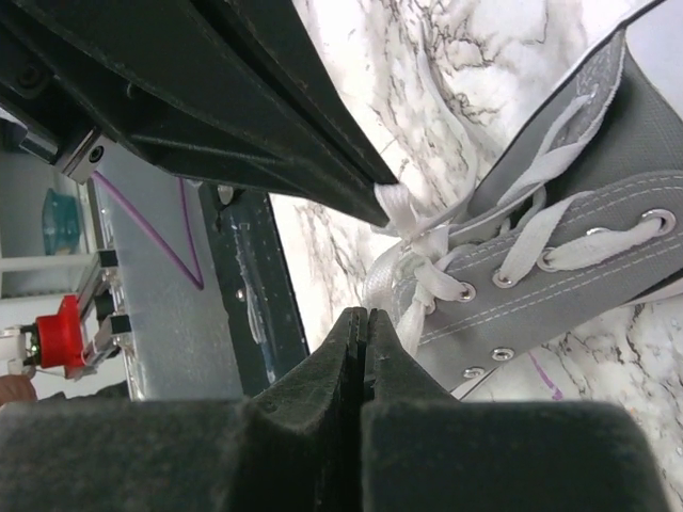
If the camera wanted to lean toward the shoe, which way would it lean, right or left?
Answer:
right
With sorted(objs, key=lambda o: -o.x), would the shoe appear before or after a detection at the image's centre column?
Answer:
before
